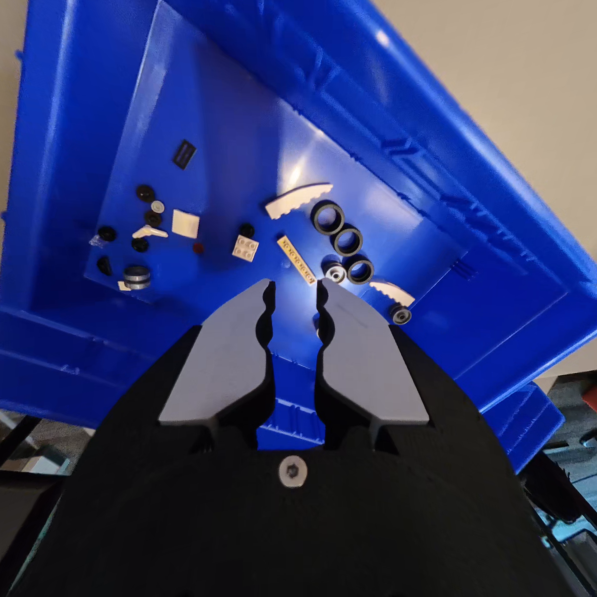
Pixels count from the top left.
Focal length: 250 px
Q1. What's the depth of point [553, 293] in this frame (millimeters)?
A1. 156mm

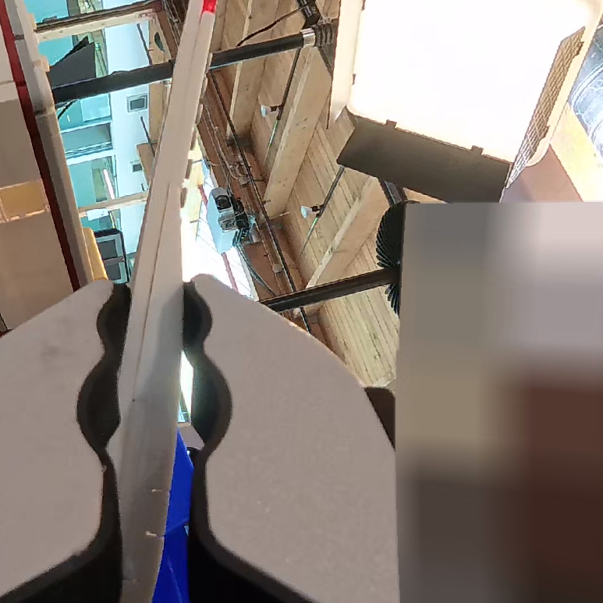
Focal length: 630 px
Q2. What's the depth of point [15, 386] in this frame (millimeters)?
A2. 87mm

